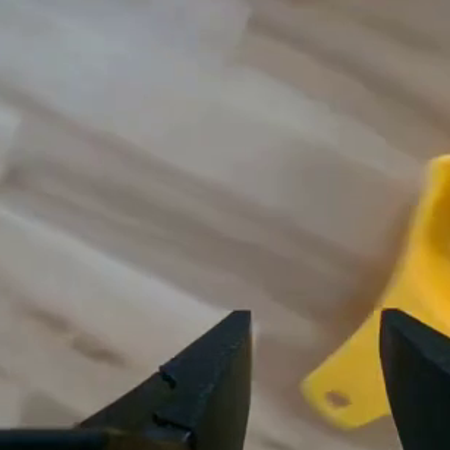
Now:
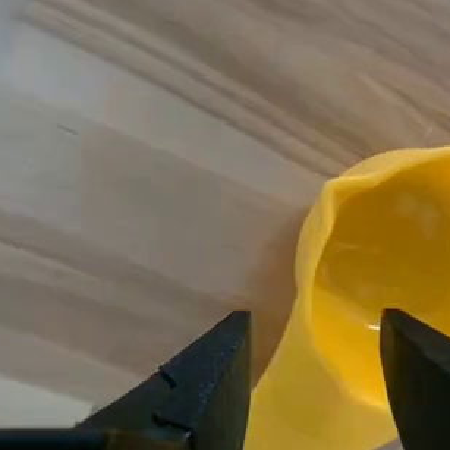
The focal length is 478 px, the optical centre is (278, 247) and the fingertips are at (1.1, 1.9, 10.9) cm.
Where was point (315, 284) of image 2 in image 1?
[424, 246]
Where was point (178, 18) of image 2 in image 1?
[339, 53]
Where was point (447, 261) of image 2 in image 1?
out of view
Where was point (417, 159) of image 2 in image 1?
out of view
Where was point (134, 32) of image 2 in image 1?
[310, 62]
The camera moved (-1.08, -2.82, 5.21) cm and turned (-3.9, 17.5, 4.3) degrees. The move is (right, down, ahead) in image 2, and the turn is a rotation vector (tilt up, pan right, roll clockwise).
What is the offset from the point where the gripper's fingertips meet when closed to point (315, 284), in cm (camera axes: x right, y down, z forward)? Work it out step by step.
Same point in image 1: (424, 246)
Lens distortion: small
Without the rotation = (424, 246) rotated by (3.9, -17.5, -4.3) degrees = (272, 209)
Parallax in y = 209 - 284 = -75 px
Pixels from centre = 209 - 247 = -38 px
Depth = (focal length * move down - pixels from centre * move ahead) / parallax = (478 * (-2.82) - (-38) * 5.21) / (-75) = (-1347.96 - (-197.98)) / (-75) = -1149.98 / (-75) = 15.3 cm
Right of the camera = (x - centre x) * depth / focal length = (315 - 278) * 15.3 / 478 = 1.2 cm
Down from the camera = (y - centre y) * depth / focal length = (284 - 247) * 15.3 / 478 = 1.2 cm
Offset = (right, down, depth) - fingertips = (1.2, 1.2, 15.3) - (1.1, 1.9, 10.9) = (0.1, -0.7, 4.4) cm
Between the fingers? no
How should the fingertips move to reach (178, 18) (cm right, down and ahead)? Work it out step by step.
Same point in image 1: (339, 53)
Lens distortion: small
Without the rotation = (339, 53) rotated by (3.9, -17.5, -4.3) degrees = (175, 12)
Parallax in y = 12 - 18 = -6 px, too small to triangulate
Estimated depth: about 13.1 cm
Right of the camera = (x - centre x) * depth / focal length = (178 - 278) * 13.1 / 478 = -2.7 cm
Down from the camera = (y - centre y) * depth / focal length = (18 - 247) * 13.1 / 478 = -6.3 cm
Offset = (right, down, depth) - fingertips = (-2.7, -6.3, 13.1) - (1.1, 1.9, 10.9) = (-3.8, -8.2, 2.2) cm
Between the fingers? no
